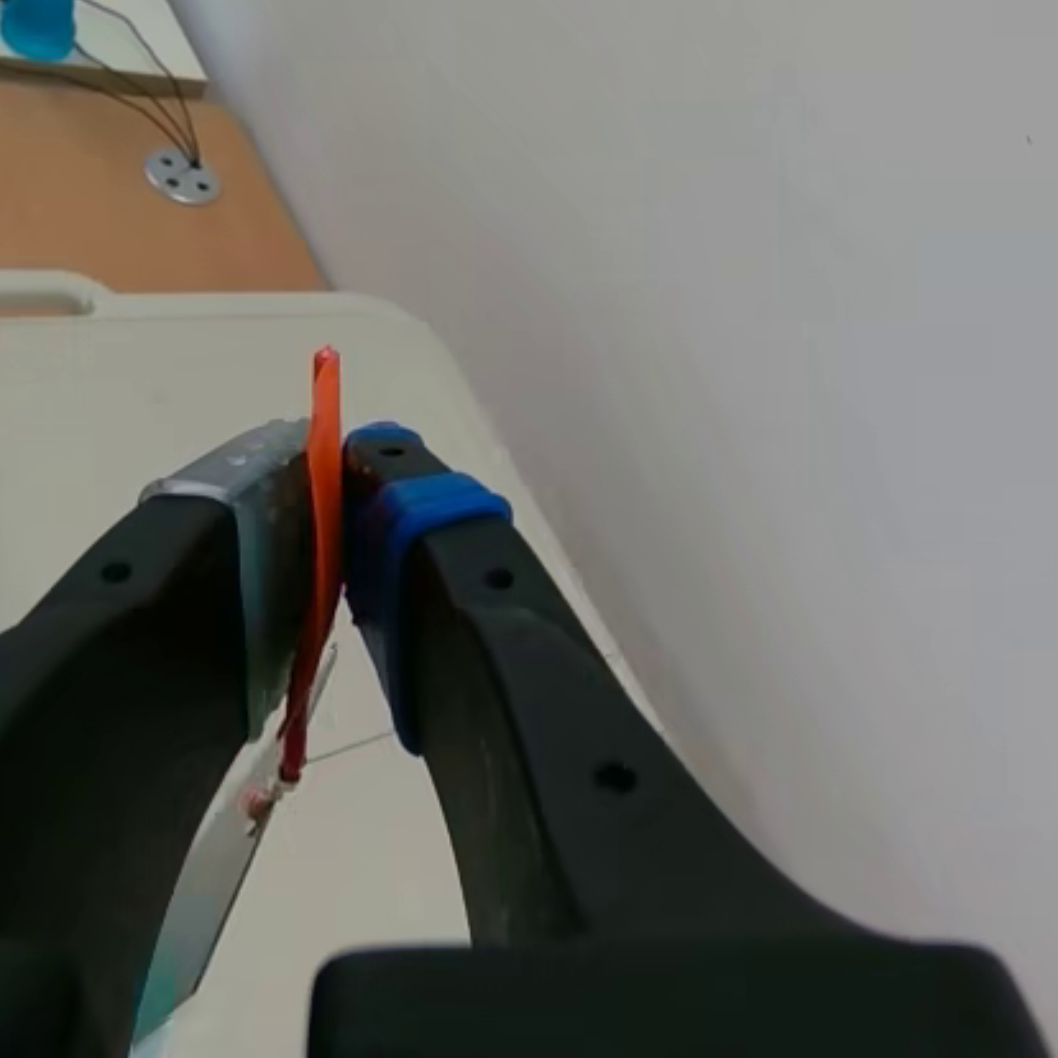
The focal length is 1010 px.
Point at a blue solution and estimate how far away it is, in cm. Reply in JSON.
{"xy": [37, 21], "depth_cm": 93.3}
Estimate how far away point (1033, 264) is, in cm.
50.3
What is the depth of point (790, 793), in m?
0.653
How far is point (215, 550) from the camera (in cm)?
9.7
